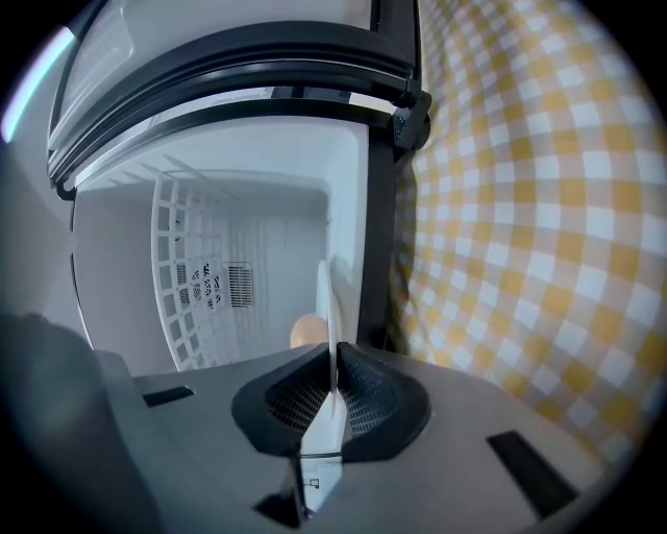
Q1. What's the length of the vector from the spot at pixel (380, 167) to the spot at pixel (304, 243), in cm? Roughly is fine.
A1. approximately 22 centimeters

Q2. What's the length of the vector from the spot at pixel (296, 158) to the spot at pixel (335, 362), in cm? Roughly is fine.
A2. approximately 18 centimeters

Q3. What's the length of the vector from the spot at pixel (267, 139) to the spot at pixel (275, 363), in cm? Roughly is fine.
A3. approximately 16 centimeters

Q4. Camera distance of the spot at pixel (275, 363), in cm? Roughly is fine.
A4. approximately 7 centimeters

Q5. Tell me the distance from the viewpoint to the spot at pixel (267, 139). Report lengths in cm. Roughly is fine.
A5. approximately 10 centimeters

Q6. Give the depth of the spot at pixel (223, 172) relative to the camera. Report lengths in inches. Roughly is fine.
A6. approximately 6 inches

